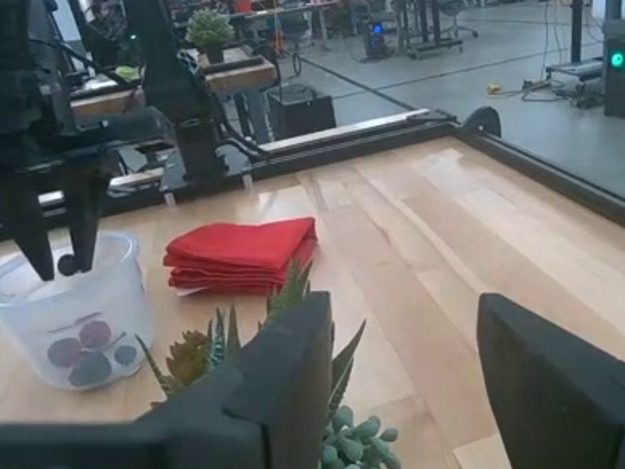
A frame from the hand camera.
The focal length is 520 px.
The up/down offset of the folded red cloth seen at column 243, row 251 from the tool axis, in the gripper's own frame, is 12.8 centimeters down.
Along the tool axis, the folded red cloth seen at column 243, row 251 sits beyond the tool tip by 35.3 centimeters.
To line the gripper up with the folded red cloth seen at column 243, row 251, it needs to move 12.2 centimeters left.
